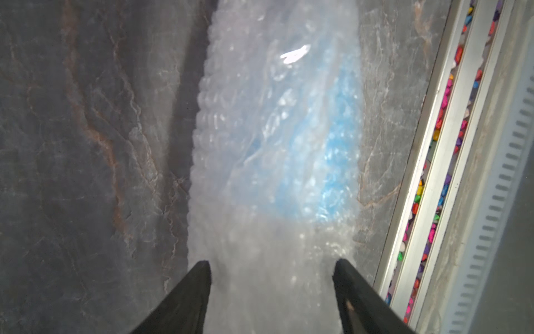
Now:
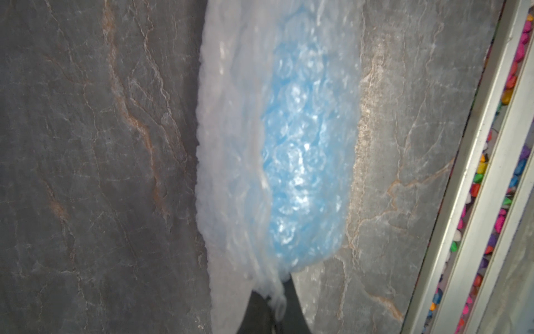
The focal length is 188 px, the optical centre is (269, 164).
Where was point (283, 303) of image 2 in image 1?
moved
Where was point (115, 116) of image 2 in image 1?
[69, 126]
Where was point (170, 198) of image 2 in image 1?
[134, 220]
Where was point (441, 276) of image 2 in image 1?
[390, 282]
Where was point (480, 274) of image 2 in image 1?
[418, 277]
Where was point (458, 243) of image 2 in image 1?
[403, 253]
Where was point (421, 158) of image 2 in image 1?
[377, 182]
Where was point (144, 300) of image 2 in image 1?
out of view
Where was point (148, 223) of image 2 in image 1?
[105, 249]
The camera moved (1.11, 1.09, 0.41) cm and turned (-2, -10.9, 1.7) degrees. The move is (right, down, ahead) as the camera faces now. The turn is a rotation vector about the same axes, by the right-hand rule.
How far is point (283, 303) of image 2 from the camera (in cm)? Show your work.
Same point in image 1: it moved, so can't triangulate
Depth by eye ≈ 6.5 cm
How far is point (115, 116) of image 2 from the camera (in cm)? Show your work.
Same point in image 1: (69, 126)
Lens distortion: small
Without the rotation = (69, 126) rotated by (2, 10.9, -1.7) degrees = (131, 130)
Parallax in x = 131 - 115 = 16 px
Pixels from centre = 131 - 269 = -138 px
Depth = (focal length · move right - pixels from centre · move ahead) / parallax = (188 · 1.11 - (-138) · 0.41) / 16 = (208.68 - (-56.58)) / 16 = 265.26 / 16 = 16.6 cm
